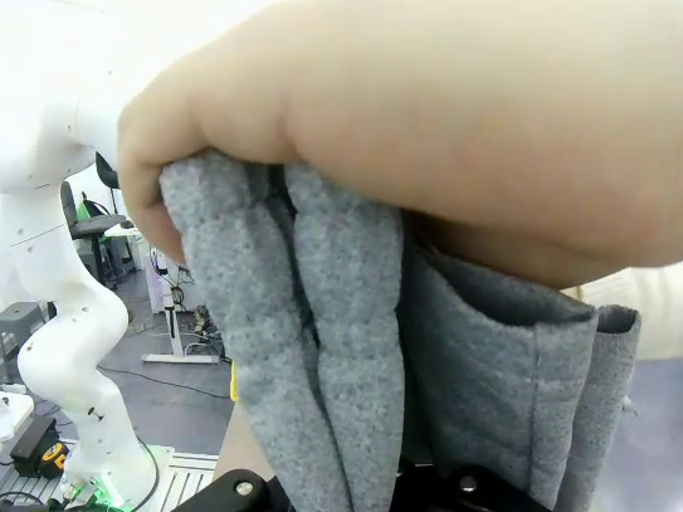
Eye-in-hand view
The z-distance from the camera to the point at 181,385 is 7.5 ft.
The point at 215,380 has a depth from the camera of 7.7 ft.
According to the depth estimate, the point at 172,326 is 7.9 ft from the camera.
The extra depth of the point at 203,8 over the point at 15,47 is 3.7 ft.
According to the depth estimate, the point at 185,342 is 8.6 ft from the camera.
